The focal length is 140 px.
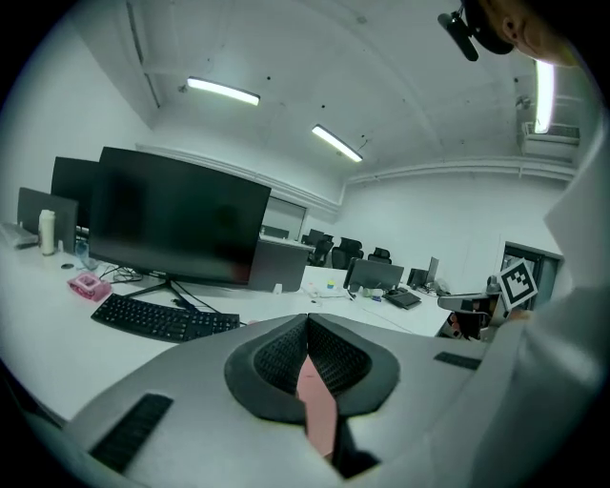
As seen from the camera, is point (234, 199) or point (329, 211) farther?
point (329, 211)

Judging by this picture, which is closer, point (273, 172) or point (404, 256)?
point (404, 256)

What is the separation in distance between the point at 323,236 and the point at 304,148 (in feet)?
7.746

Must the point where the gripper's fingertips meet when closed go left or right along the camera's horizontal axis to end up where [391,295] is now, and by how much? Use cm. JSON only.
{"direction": "right", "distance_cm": 63.4}

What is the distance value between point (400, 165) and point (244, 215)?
11.951 ft

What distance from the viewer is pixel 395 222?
273.6cm

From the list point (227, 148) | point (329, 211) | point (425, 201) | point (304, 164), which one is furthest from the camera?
point (329, 211)

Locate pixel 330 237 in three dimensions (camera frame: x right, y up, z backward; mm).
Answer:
(577, 125, -3433)

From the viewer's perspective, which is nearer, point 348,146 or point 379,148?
point 348,146

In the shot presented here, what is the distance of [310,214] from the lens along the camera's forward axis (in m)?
4.076

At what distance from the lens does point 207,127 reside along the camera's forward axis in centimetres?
224.0

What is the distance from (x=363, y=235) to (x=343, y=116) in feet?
8.553

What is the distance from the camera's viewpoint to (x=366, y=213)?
3.383m

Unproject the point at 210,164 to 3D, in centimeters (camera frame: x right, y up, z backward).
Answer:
(-192.5, 157.7, -235.0)

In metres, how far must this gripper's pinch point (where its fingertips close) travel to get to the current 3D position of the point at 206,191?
0.448

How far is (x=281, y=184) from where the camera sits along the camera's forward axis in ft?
10.160

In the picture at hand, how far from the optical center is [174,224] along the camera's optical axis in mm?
337

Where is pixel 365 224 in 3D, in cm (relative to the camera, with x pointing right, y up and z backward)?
(144.6, 45.4, -335.1)

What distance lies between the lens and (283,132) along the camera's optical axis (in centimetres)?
287.1

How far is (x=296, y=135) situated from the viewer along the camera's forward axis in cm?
292.7

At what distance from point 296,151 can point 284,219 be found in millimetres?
1833

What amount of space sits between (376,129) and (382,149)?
0.606m

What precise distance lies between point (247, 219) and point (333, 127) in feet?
10.447

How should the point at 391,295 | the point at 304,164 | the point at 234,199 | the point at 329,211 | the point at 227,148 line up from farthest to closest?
the point at 329,211, the point at 304,164, the point at 227,148, the point at 391,295, the point at 234,199

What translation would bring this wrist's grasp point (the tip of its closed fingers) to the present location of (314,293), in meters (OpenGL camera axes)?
(0.035, -0.230, -0.674)

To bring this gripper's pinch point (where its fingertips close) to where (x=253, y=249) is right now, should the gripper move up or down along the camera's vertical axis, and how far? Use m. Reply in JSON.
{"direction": "up", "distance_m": 0.031}

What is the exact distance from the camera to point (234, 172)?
262.4 cm
